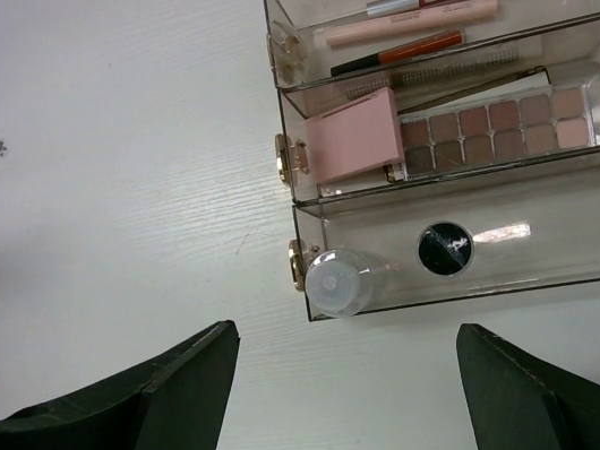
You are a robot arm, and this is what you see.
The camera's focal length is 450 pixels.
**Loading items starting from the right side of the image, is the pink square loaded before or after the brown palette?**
after

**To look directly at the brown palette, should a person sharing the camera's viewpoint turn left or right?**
right

